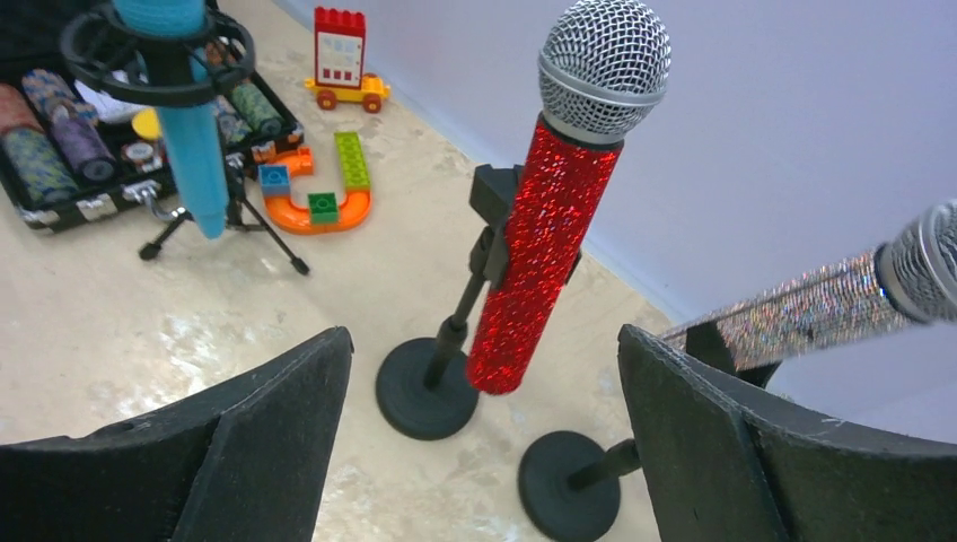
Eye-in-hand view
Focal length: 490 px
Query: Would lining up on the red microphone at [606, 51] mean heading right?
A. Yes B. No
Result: A. Yes
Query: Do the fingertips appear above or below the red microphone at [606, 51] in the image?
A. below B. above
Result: A. below
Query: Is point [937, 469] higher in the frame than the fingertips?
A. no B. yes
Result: A. no
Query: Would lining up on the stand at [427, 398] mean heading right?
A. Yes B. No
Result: B. No
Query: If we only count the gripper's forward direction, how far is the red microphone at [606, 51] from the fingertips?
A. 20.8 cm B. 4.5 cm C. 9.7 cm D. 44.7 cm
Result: C. 9.7 cm
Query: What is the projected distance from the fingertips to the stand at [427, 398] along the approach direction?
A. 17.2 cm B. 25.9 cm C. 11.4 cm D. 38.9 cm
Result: A. 17.2 cm
